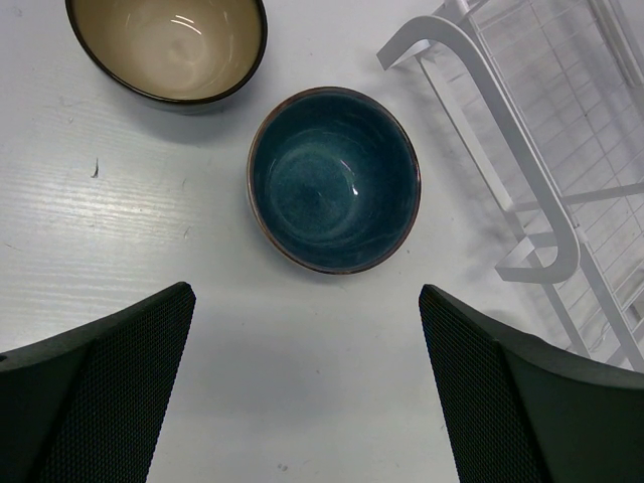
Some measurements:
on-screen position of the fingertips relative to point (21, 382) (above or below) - above
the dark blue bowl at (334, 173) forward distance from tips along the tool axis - 192 millimeters
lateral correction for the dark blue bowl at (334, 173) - right by 16 millimeters
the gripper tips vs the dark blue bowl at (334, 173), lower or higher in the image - lower
